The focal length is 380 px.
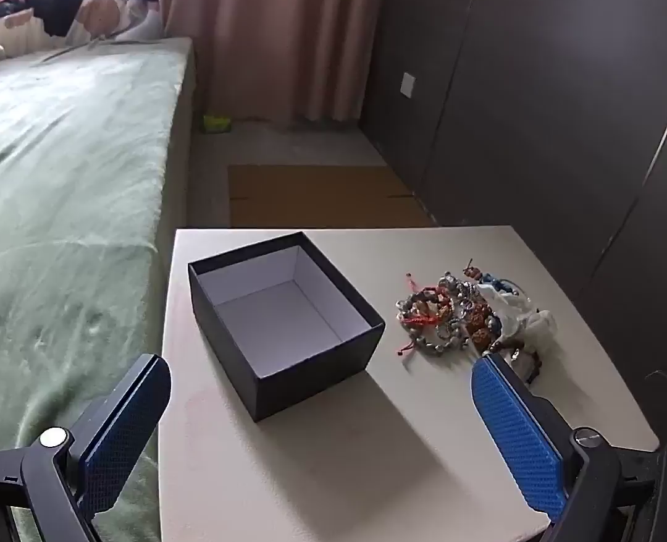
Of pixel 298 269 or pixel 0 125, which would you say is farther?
pixel 0 125

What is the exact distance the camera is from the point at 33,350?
0.236 m

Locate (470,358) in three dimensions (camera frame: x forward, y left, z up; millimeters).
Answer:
(319, -122, -79)

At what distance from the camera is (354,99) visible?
1.624 meters

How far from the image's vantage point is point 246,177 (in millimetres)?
1298

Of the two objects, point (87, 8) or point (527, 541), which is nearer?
point (527, 541)

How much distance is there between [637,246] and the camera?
0.554 metres

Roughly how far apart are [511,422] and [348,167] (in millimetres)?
1450

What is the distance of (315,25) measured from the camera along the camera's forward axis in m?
1.330

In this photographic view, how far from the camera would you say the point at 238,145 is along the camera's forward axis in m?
1.468

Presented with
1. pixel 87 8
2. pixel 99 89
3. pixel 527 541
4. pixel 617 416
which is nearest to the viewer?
pixel 527 541

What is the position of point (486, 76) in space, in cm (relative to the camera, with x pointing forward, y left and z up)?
(90.1, -43.3, 53.1)

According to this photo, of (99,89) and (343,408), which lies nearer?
(343,408)

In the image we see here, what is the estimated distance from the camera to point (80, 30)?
108.7 centimetres

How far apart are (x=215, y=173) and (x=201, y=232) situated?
989 millimetres

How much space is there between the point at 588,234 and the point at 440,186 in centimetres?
59.8

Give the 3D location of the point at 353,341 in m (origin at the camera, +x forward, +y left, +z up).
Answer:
(0.248, -0.013, -0.046)

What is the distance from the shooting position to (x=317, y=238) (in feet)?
1.332

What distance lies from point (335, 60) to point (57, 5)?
4.180ft

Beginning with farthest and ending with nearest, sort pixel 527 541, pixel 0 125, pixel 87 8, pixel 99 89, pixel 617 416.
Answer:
pixel 87 8
pixel 99 89
pixel 0 125
pixel 617 416
pixel 527 541

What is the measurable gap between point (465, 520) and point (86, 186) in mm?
538

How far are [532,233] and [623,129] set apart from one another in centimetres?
35.1

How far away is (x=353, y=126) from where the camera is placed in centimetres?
177.9
